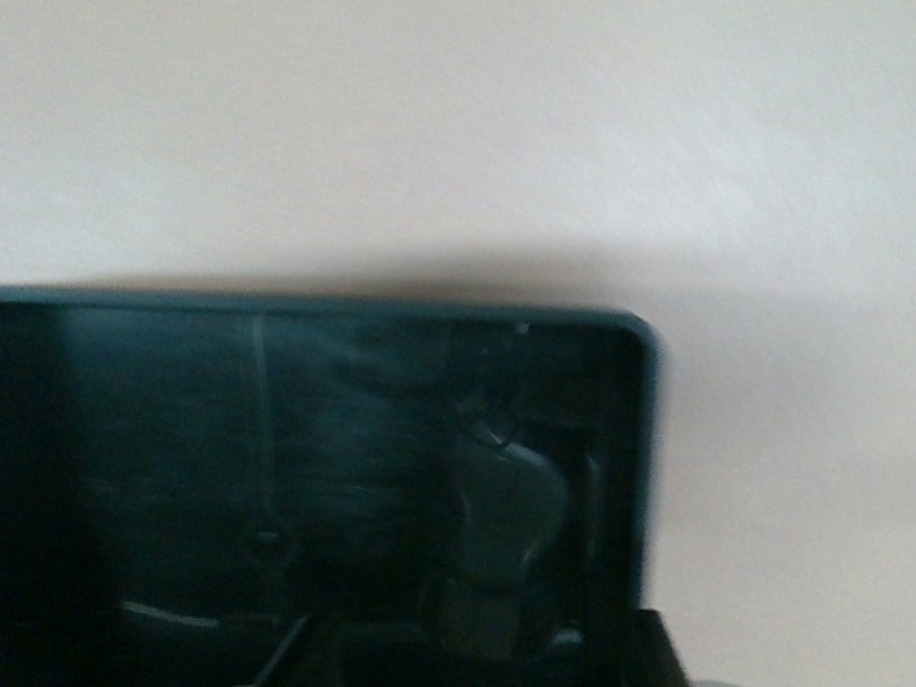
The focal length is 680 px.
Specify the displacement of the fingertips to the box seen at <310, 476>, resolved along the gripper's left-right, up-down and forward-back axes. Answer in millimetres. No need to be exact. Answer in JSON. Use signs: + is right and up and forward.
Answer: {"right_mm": -77, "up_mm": 11, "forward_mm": 117}
